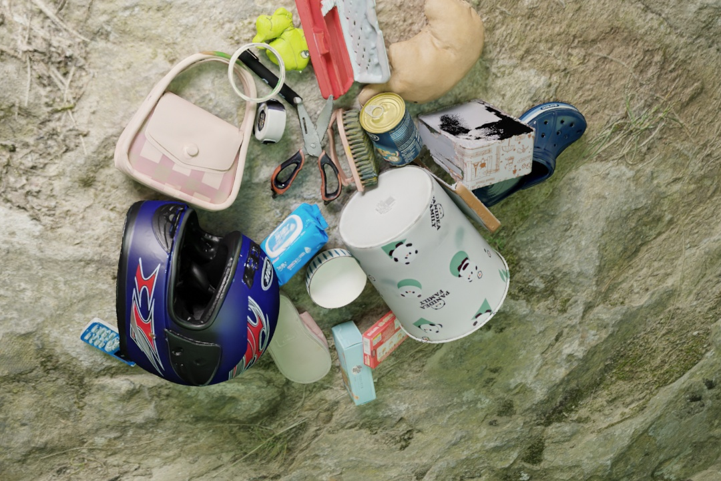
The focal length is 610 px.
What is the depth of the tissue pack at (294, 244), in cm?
107.7
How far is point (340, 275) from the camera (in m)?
1.120
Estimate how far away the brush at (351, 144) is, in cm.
103.8
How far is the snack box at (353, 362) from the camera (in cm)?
128.1
